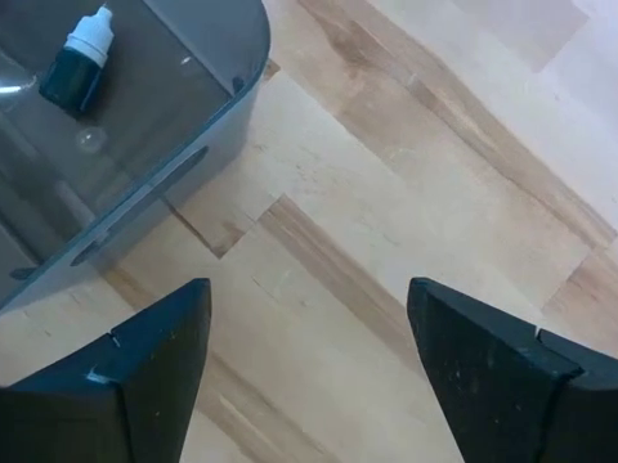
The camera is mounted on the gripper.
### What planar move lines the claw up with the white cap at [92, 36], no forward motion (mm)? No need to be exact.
left by 95 / up by 72

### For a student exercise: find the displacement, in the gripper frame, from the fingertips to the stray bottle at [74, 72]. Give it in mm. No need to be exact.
left by 102 / up by 57 / forward by 100

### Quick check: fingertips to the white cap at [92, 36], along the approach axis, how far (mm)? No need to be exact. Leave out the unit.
109

